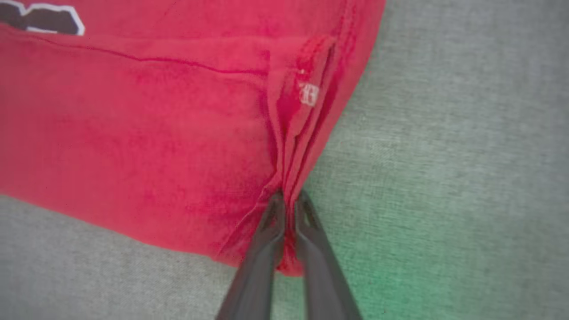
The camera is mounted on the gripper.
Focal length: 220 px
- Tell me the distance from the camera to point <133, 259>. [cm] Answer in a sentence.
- The camera is 10.8 centimeters from point <133, 259>.
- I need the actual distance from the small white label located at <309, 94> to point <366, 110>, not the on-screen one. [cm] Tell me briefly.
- Best guess: 2.7 centimeters.
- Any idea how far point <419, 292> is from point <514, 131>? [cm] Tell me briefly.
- Somewhere around 7.9 centimeters.
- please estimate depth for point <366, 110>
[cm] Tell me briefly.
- Looks like 9.2 centimeters.
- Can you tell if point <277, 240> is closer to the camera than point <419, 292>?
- yes
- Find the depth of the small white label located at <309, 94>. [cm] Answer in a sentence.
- The small white label located at <309, 94> sits about 8.4 centimeters away.
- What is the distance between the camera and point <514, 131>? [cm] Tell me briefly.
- About 8.7 centimeters.
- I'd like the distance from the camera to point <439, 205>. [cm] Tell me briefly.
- Close to 9.0 centimeters.
